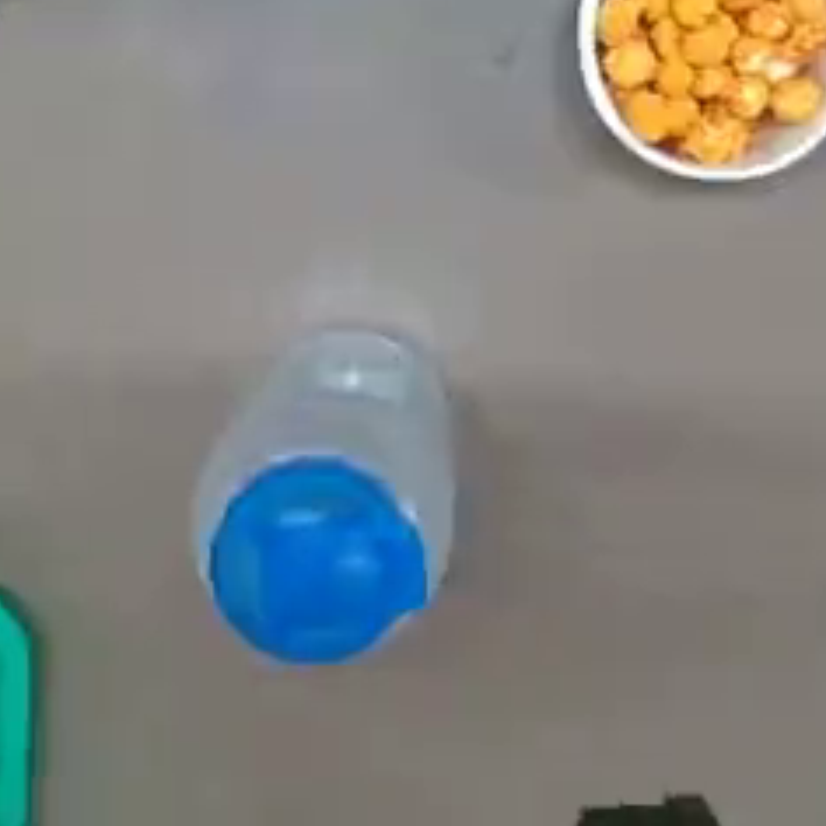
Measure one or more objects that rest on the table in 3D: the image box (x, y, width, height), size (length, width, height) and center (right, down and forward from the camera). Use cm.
clear bottle with blue cap: [192, 329, 263, 336], [7.6, 7.4, 24.8], [-2.8, 1.1, 52.5] cm

